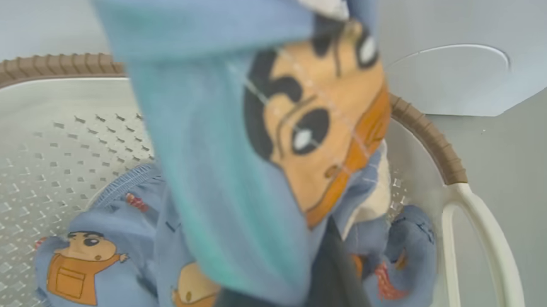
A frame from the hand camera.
Q1. Find the distance between the spot at pixel (121, 145) and the camera. A rough figure will do.
A1. The spot at pixel (121, 145) sits about 9 in away.

Q2. How far away from the viewer does the basket near (421, 131) sit? A rough figure will do.
A2. Roughly 6 in.

Q3. Now determine: the spot at pixel (507, 306) or the spot at pixel (431, 177), which is farther from the camera?
A3. The spot at pixel (431, 177).

Q4. Find the distance between the spot at pixel (56, 150) and the camera. A rough figure will do.
A4. Approximately 8 in.

Q5. Tell me whether the spot at pixel (86, 197) is closer to the camera than the spot at pixel (430, 227). Answer yes or no.
A5. no

Q6. Give me the range from the camera to the spot at pixel (19, 91). A rough figure will do.
A6. It's about 7 in away.

